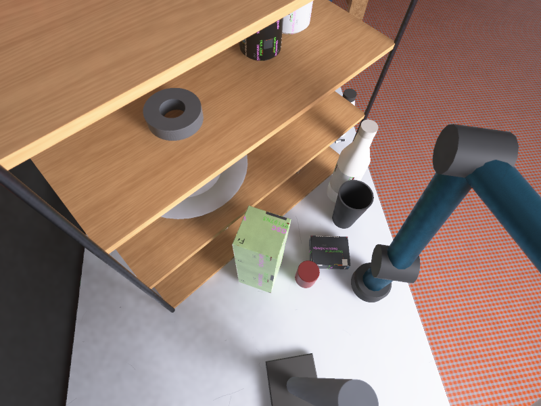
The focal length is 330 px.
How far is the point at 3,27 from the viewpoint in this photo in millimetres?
254

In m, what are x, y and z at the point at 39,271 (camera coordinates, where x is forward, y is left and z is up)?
(0.541, 0.383, -0.113)

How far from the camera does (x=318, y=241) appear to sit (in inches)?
26.72

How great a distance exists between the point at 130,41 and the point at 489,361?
1820 millimetres

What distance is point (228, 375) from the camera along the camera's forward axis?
22.84 inches

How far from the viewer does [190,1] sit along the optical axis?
27.9cm

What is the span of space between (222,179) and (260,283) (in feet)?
0.685

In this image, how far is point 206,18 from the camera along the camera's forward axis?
27.0cm

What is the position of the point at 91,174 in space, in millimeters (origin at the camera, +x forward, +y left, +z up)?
(381, 209, 34)

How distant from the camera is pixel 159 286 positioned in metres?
0.639

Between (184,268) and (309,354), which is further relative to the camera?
(184,268)

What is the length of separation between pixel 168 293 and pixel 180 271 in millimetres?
47

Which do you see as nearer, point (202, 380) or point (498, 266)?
point (202, 380)

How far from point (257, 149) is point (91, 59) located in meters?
0.380

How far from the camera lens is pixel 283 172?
1.914 ft

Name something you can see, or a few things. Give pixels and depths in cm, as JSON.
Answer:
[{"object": "bottle", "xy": [353, 159], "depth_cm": 61.7}, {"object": "box", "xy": [330, 252], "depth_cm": 66.9}, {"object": "cylinder", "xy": [307, 274], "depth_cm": 62.2}]

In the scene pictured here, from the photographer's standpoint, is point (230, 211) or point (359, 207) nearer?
point (230, 211)

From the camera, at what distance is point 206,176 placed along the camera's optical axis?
385 millimetres
